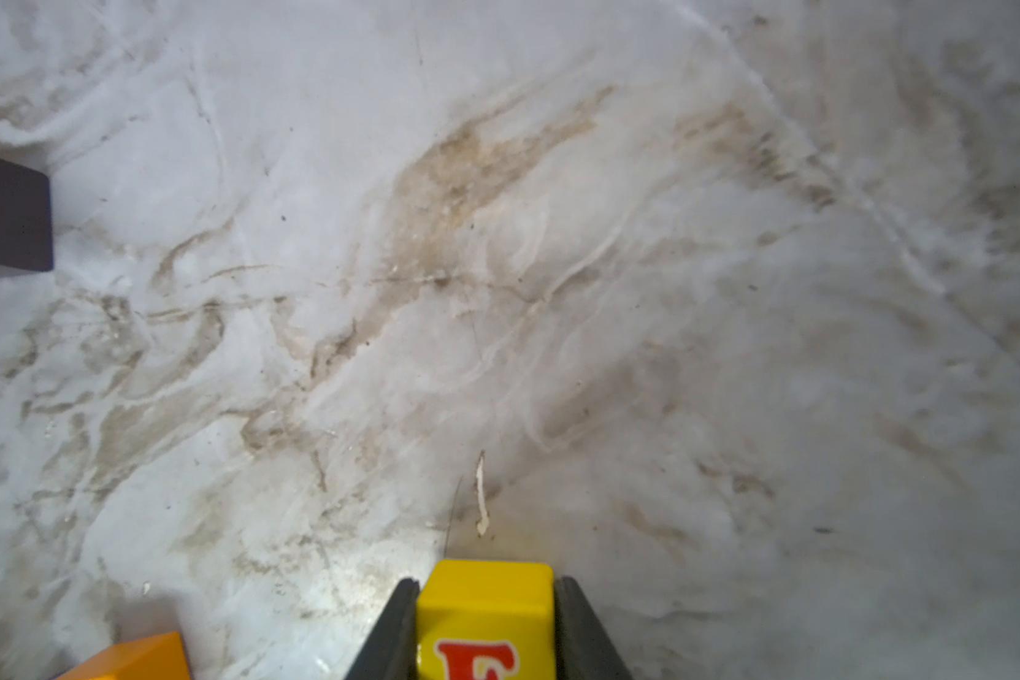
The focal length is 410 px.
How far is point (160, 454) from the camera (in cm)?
12.4
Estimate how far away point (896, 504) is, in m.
0.084
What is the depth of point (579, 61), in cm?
9.6
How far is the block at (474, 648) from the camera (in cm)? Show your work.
True size ≈ 2.6 cm
Edges: (417, 648), (554, 648)
Apparent size = 554 − 417 = 137 px
Distance from the camera = focal length × true size / apparent size = 410 × 2.6 / 137 = 7.8 cm
